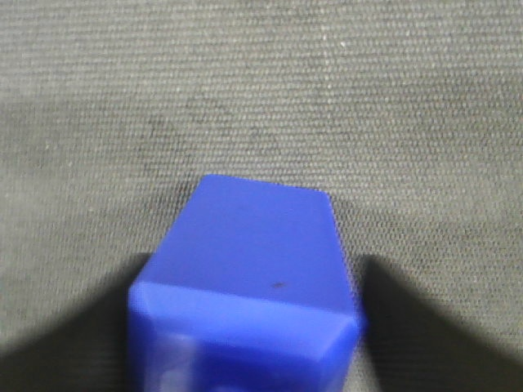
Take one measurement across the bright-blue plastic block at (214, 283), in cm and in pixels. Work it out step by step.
Physical size: about 4.2 cm
Edge pixels: (134, 283), (349, 283)
Apparent size = 349 - 134 = 215 px
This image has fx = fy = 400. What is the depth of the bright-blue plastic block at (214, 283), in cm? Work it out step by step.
Distance from the camera = focal length * physical size / apparent size = 400 * 4.2 / 215 = 7.8 cm
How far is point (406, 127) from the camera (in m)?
0.130
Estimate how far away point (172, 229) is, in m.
0.096
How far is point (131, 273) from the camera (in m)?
0.100
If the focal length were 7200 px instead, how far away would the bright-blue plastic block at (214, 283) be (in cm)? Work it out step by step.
Distance from the camera = focal length * physical size / apparent size = 7200 * 4.2 / 215 = 140.7 cm
